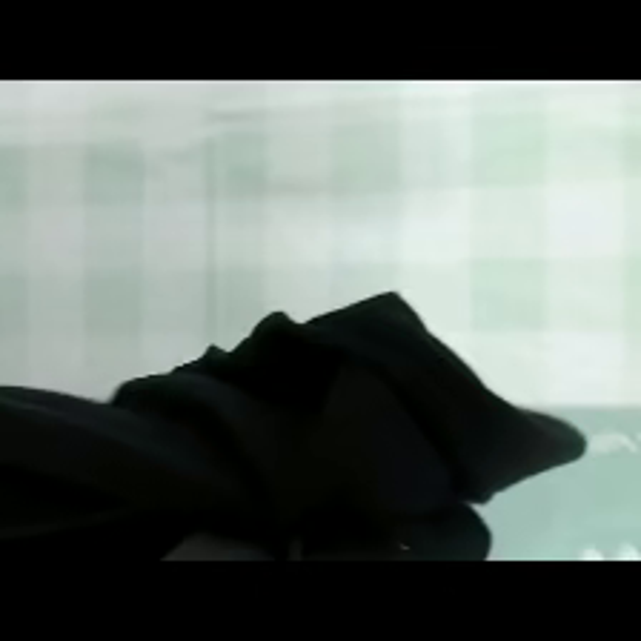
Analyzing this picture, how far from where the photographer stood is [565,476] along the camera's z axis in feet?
1.222

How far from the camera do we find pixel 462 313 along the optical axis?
15.48 inches

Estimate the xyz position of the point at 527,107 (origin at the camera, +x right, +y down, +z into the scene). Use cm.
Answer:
(14.9, -14.8, 39.2)

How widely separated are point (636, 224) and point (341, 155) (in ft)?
0.577

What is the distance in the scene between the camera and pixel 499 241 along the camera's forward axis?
15.39 inches

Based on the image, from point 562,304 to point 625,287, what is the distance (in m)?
0.034

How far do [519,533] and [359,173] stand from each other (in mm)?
235

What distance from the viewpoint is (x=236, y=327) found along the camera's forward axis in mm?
422

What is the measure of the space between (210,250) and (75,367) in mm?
122

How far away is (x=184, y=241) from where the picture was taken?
0.431 m

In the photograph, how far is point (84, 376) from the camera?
443mm

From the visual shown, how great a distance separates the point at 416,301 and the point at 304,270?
0.237 ft

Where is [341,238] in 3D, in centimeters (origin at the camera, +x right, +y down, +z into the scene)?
(4.0, -7.3, 41.0)

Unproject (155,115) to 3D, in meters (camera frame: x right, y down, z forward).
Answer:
(-0.081, -0.160, 0.436)

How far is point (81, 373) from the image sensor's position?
444 mm

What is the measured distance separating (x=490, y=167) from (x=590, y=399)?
148mm

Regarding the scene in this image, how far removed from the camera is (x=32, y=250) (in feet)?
1.488

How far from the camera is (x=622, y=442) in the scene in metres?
0.368
